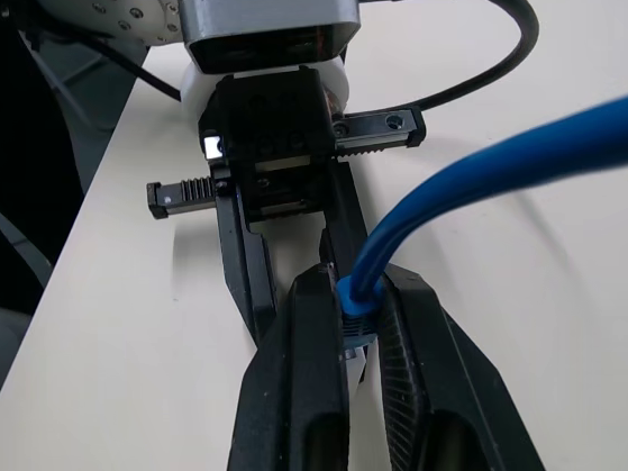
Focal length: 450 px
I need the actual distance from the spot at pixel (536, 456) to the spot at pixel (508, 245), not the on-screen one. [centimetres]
15.6 centimetres.
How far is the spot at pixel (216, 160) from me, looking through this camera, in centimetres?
13.9 centimetres.
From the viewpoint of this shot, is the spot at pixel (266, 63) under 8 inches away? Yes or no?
Yes.
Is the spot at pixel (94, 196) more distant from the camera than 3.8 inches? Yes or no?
Yes.
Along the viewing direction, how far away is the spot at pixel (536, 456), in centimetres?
5.7 centimetres.
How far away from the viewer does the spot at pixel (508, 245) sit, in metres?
0.199 metres.
